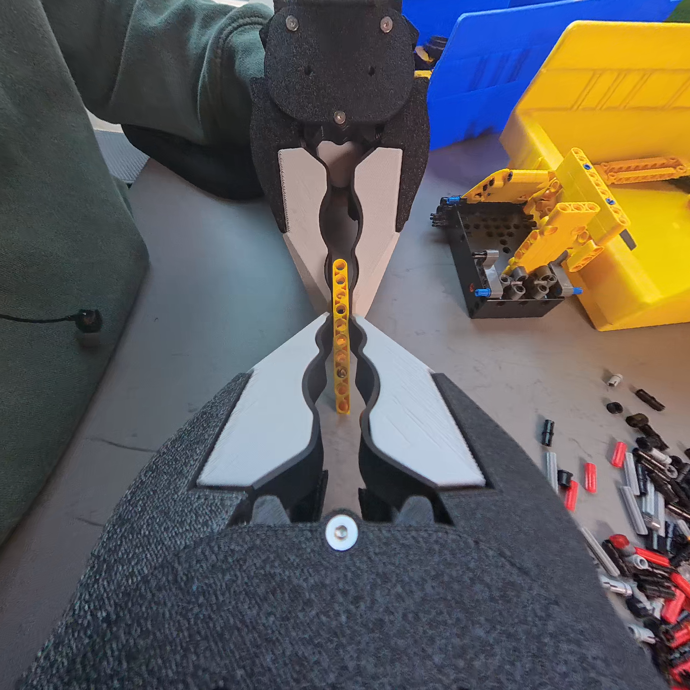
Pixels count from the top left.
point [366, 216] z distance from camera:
16 cm
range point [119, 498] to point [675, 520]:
31 cm
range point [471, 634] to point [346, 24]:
21 cm
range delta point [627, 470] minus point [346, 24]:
4 cm
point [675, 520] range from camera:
16 cm
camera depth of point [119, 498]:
15 cm
